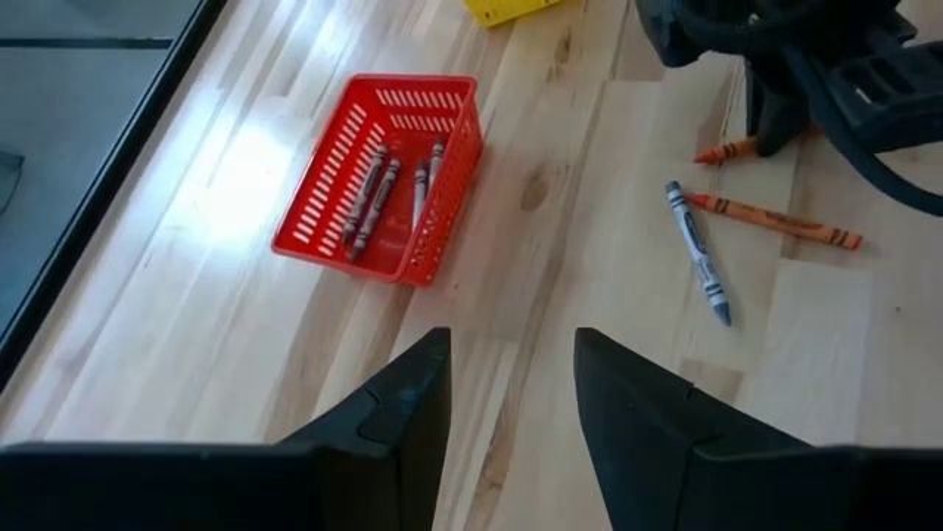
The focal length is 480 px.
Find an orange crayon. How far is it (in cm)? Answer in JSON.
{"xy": [790, 226], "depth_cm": 27.3}
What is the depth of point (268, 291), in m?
0.397
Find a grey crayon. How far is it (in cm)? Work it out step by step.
Pixel: (705, 270)
Endpoints: (670, 182), (727, 324)
Size in pixels = sqrt((727 - 670)^2 + (324 - 182)^2) = 153 px
Real size: about 9.4 cm
Depth = focal length * real size / size in pixels = 480 * 9.4 / 153 = 29.5 cm
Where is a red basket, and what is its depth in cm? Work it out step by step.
Pixel: (401, 111)
Endpoints: (318, 143), (462, 200)
Size in pixels = sqrt((462 - 318)^2 + (200 - 143)^2) = 155 px
Real size: about 11.7 cm
Depth = focal length * real size / size in pixels = 480 * 11.7 / 155 = 36.2 cm
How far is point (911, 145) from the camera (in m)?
0.193
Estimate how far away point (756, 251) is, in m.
0.277
